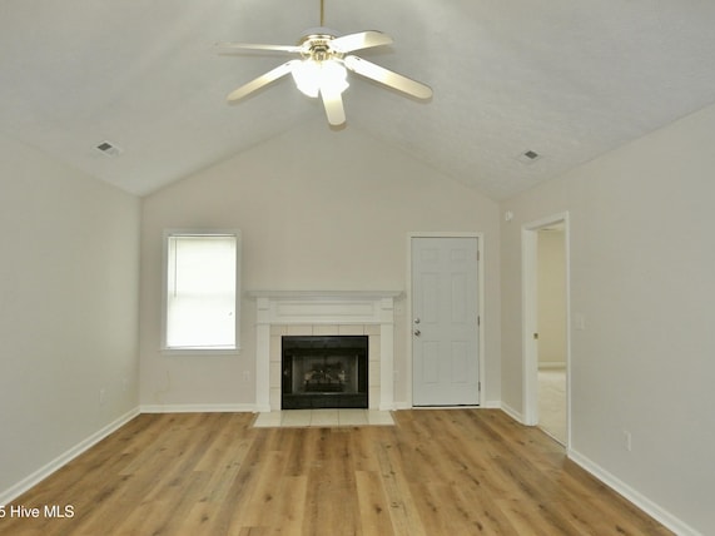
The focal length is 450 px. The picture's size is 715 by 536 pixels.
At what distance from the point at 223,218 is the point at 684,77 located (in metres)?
4.53

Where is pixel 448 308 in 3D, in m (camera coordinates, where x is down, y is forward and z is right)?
(0.50, 5.54, 1.12)

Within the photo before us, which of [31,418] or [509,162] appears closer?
[31,418]

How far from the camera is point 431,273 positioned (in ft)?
18.2

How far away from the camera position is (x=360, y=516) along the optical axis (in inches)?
114

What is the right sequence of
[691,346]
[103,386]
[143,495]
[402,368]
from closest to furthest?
1. [691,346]
2. [143,495]
3. [103,386]
4. [402,368]

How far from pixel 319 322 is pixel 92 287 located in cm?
237

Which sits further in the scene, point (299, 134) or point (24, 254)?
point (299, 134)

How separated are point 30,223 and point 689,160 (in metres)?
4.42

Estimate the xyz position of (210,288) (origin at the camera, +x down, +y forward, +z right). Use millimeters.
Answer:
(247, 5399, -1747)

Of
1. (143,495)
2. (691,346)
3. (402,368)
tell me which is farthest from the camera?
(402,368)

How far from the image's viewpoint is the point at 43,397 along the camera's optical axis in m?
3.46

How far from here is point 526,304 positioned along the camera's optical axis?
4.89 meters

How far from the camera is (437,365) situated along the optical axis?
18.1 feet

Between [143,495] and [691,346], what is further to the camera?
[143,495]

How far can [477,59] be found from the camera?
312 centimetres

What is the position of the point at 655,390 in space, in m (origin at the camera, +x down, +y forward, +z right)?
(0.80, 2.93, 1.94)

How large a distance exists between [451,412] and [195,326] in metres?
3.18

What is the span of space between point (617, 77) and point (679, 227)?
0.98 meters

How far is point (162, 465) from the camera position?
147 inches

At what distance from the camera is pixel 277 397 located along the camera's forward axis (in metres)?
5.32

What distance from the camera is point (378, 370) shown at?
5428mm

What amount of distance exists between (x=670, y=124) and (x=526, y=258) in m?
2.23
